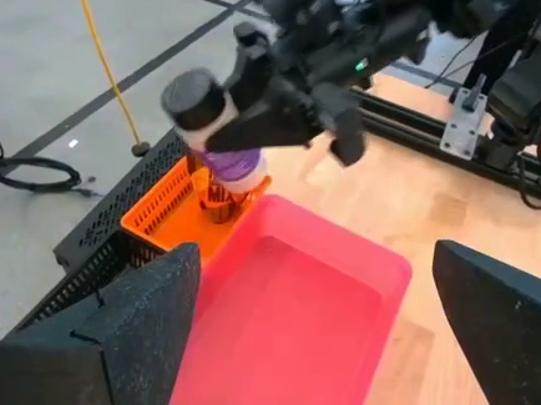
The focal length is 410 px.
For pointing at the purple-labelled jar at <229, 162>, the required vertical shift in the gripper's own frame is down.
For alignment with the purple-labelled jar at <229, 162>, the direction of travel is left.
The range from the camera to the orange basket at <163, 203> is 0.493m.
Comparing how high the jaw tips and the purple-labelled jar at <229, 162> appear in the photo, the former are lower.
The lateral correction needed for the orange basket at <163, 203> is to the left.
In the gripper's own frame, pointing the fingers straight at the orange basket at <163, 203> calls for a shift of 0.149m left and 0.135m down.
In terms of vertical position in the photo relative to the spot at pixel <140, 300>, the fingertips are further up.
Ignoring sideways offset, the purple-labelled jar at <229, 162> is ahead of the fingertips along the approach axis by 0.236m.
